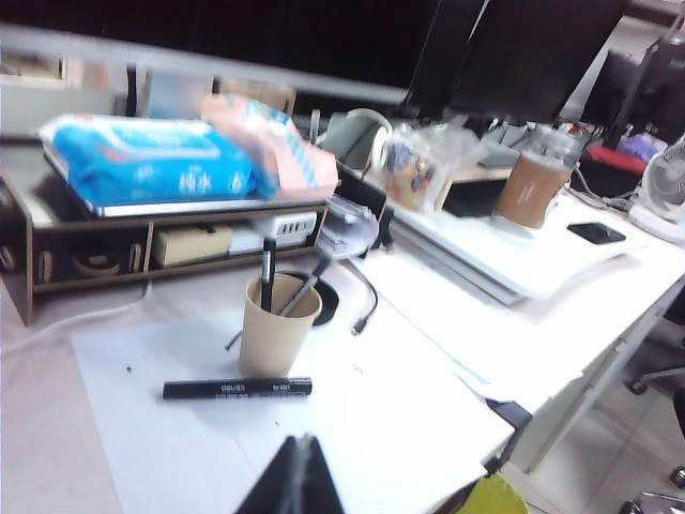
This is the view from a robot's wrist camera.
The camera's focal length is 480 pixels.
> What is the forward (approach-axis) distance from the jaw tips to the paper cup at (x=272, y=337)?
Still 28.8 cm.
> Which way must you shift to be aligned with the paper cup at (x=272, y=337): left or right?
I'm going with left.
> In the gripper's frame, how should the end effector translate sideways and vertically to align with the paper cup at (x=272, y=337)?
It's 6.6 cm to the left and 20.0 cm down.
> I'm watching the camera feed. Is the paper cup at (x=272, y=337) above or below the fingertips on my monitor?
The paper cup at (x=272, y=337) appears above the fingertips in the camera image.
